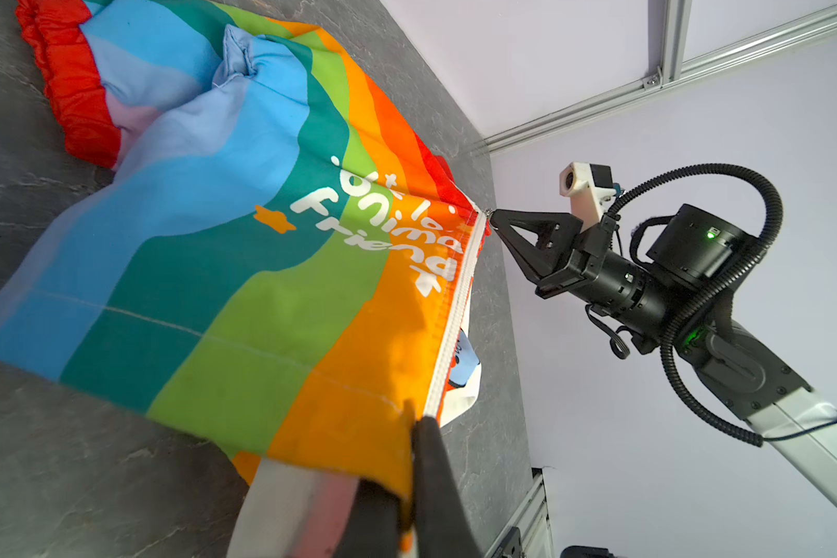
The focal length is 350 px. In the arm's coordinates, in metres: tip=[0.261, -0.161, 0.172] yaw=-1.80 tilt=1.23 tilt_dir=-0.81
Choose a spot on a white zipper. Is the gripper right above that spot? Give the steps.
White zipper: at (457, 313)
Spot straight below the gripper: (125, 436)
Error right in the picture: about 0.029 m
Error up in the picture: about 0.039 m
Picture right, in the arm's axes = (cos(yaw), sin(yaw)) = (cos(-1.80), sin(-1.80)) = (-0.227, -0.974)
Picture up, in the arm's axes = (-sin(yaw), cos(yaw)) = (0.974, -0.227)
Move = error right * picture right + error up * picture up = 0.029 * (-0.227, -0.974) + 0.039 * (0.974, -0.227) = (0.031, -0.037) m
New position = tip + move = (0.261, -0.161) + (0.031, -0.037) = (0.292, -0.198) m
Length of the move = sqrt(0.031^2 + (-0.037)^2) = 0.048 m
Lined up (within 0.02 m)? 0.048 >= 0.02, so no
